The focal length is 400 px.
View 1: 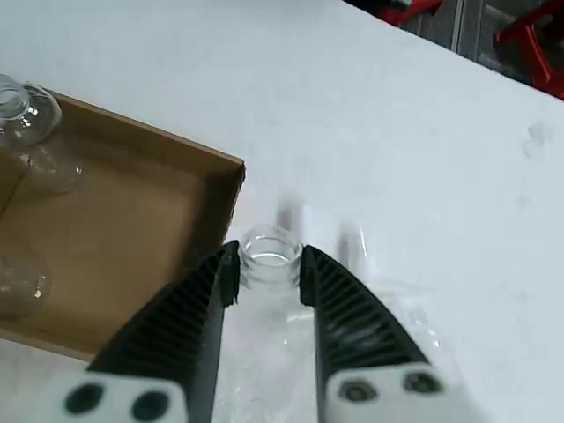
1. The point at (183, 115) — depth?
about 0.347 m
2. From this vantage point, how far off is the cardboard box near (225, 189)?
about 0.334 m
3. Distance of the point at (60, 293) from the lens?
about 0.283 m
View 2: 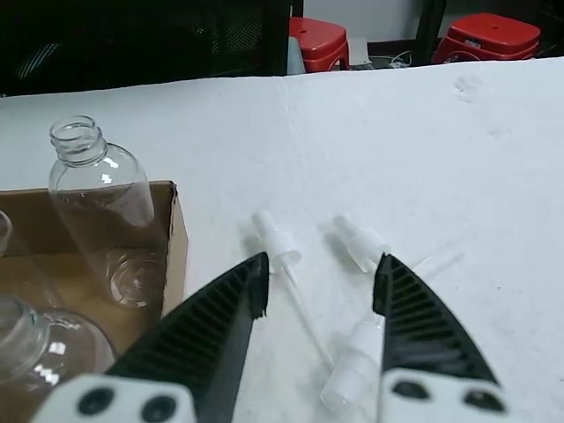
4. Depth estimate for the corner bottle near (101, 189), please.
about 0.183 m
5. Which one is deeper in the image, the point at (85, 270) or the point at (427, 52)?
the point at (427, 52)
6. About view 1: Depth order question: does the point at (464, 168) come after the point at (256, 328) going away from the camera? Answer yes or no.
yes
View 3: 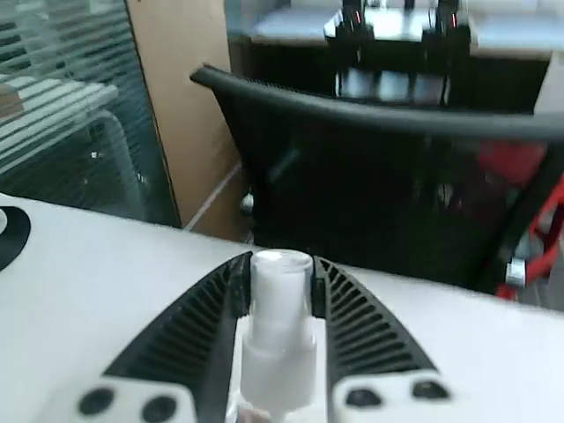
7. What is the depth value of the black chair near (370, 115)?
about 0.477 m
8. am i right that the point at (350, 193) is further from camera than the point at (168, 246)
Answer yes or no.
yes
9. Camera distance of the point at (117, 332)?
about 0.428 m
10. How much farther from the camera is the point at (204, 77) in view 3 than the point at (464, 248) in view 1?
0.164 m
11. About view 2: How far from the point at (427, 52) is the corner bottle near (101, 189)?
about 2.019 m
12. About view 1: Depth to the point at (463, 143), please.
about 0.411 m
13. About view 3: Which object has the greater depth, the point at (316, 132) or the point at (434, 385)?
the point at (316, 132)
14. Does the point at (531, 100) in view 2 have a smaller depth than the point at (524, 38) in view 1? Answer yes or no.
yes
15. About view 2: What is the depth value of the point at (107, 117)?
about 0.389 m
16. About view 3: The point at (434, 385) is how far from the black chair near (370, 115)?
about 0.433 m
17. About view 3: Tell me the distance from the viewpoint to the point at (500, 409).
about 0.362 m
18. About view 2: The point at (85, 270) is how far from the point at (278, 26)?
about 0.485 m
